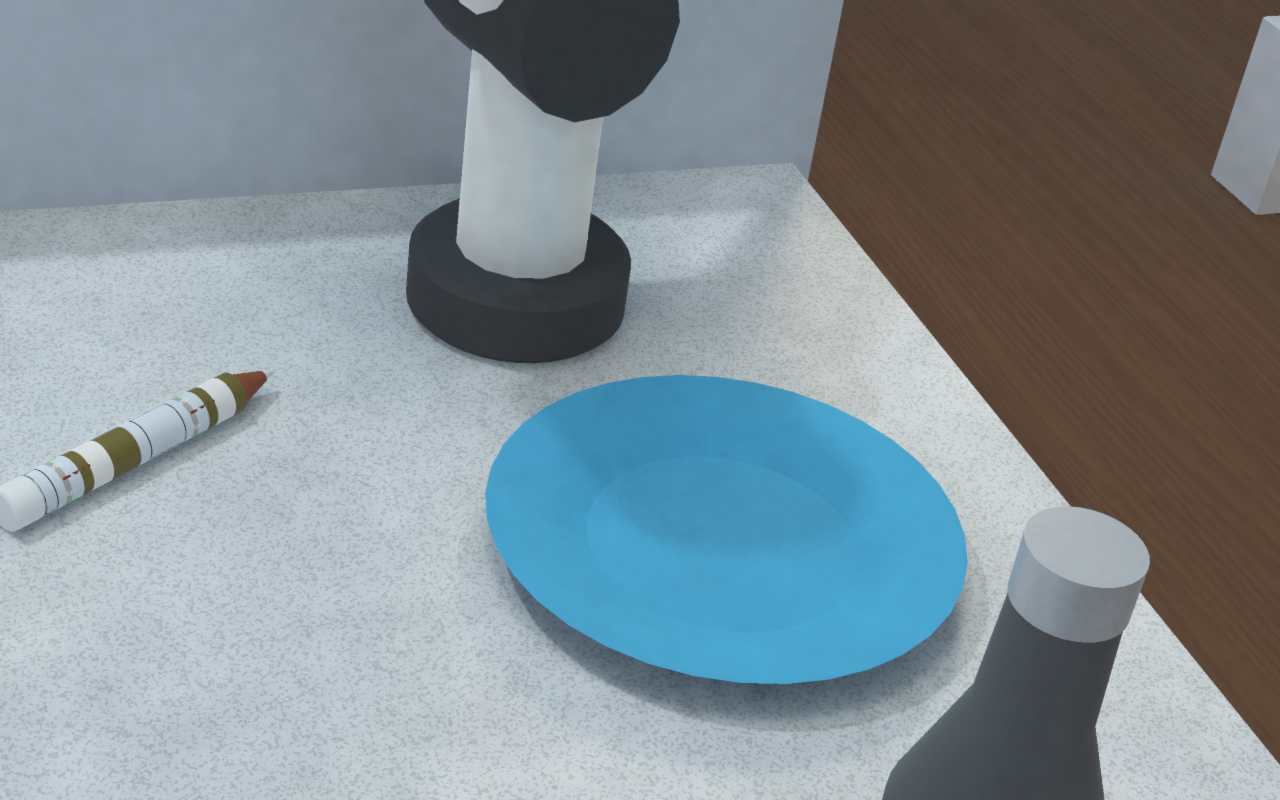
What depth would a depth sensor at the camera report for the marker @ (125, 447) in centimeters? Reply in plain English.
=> Roughly 79.2 cm from the viewpoint.
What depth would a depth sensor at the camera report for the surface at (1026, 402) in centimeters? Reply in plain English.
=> Roughly 243.9 cm from the viewpoint.
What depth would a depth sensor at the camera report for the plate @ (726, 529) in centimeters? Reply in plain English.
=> Roughly 81.6 cm from the viewpoint.
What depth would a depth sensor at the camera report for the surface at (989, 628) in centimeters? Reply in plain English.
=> Roughly 79.2 cm from the viewpoint.
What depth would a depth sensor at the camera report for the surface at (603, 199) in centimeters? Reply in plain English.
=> Roughly 104.1 cm from the viewpoint.
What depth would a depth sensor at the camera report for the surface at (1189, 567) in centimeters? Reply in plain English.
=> Roughly 220.4 cm from the viewpoint.
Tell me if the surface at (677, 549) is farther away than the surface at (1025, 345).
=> no
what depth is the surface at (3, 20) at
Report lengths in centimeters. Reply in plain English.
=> 90.0 cm, roughly.
